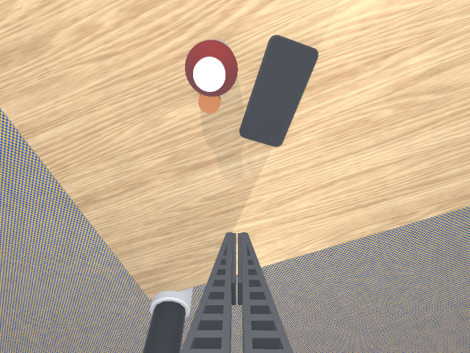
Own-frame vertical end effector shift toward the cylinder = Up
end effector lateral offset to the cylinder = Left by 40 millimeters
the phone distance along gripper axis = 292 millimeters
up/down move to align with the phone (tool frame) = Up by 46 millimeters
